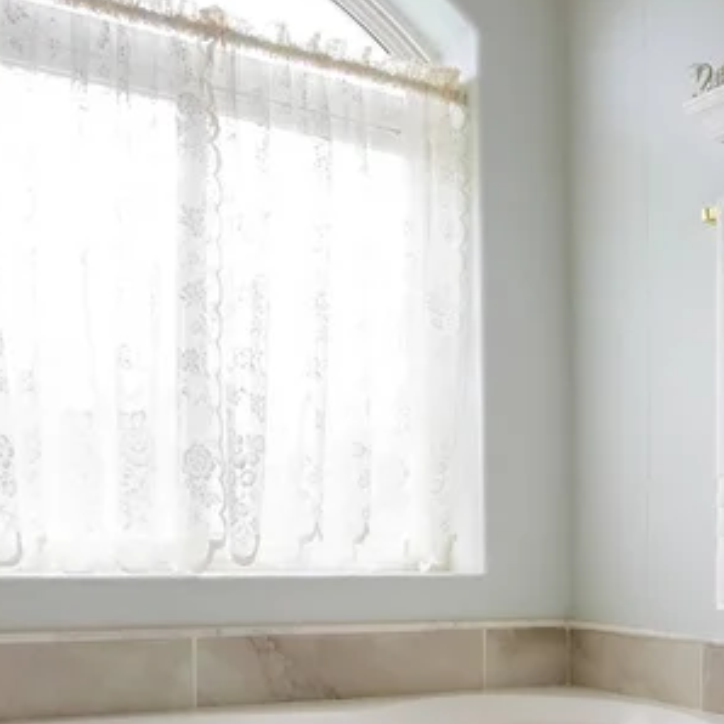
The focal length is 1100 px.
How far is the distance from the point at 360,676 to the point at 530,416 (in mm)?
693

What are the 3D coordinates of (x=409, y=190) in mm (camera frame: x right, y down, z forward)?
(105, -358, 2400)

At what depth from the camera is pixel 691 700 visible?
1.98 metres

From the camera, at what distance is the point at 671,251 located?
219cm

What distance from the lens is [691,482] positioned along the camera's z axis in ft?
6.80

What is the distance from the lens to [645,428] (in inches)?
87.2

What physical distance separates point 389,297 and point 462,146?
394mm

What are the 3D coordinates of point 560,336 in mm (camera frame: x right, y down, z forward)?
(448, -56, 2476)

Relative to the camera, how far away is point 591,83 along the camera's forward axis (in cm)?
248

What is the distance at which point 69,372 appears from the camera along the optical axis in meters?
2.03

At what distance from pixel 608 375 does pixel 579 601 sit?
1.64 feet

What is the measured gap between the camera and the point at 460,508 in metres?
2.37

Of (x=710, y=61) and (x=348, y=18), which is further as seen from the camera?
(x=348, y=18)

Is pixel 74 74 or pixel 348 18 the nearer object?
pixel 74 74

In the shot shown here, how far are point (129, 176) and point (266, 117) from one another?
0.31 meters

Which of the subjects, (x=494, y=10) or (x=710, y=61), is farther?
(x=494, y=10)

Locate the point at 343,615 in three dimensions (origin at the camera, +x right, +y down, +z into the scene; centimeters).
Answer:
(-4, 51, 216)

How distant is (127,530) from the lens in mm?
2026

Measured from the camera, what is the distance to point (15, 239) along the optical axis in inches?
79.7

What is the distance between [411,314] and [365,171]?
1.01 ft

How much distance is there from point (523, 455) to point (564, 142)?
723 mm
